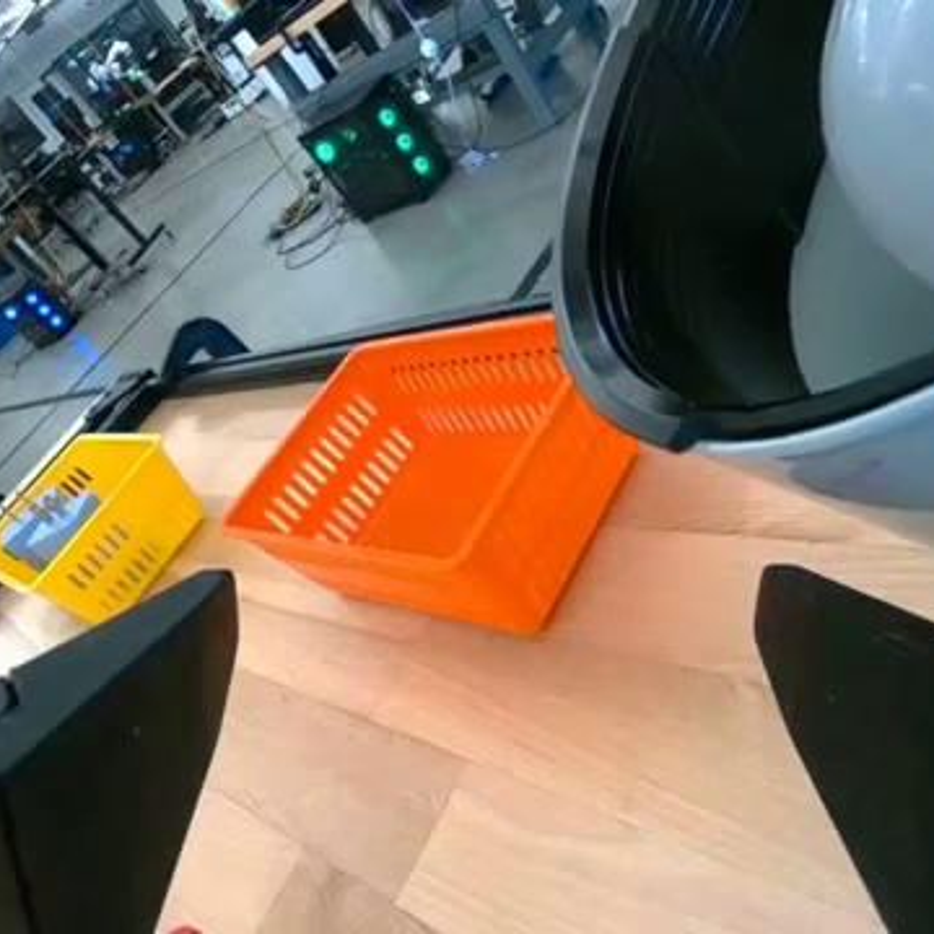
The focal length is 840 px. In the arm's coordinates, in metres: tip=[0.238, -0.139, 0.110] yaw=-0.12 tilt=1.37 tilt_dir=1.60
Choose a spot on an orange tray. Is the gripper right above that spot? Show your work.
Orange tray: pixel (431, 481)
Going straight down, the gripper lands: below the image
Offset right in the image ~ -0.093 m
Offset up in the image ~ 0.229 m
Image right, in the arm's axes = (cos(yaw), sin(yaw)) = (cos(-0.12), sin(-0.12)) = (0.993, -0.120)
Image up, in the arm's axes = (-sin(yaw), cos(yaw)) = (0.120, 0.993)
Move = offset right * image right + offset up * image up = -0.093 * (0.993, -0.120) + 0.229 * (0.120, 0.993) = (-0.065, 0.239) m
New position = tip + move = (0.238, -0.139) + (-0.065, 0.239) = (0.173, 0.100) m
Distance to move = sqrt((-0.065)**2 + 0.239**2) = 0.248 m
Lined up (within 0.02 m)? 0.248 >= 0.02, so no
